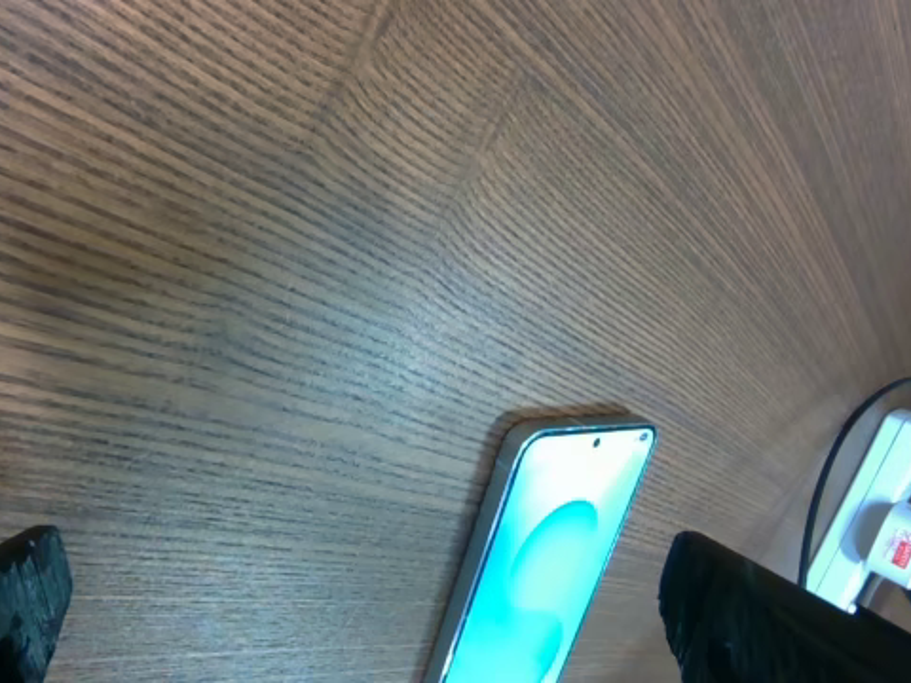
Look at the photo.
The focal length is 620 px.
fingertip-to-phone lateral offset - right 5.9 cm
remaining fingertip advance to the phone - 7.9 cm
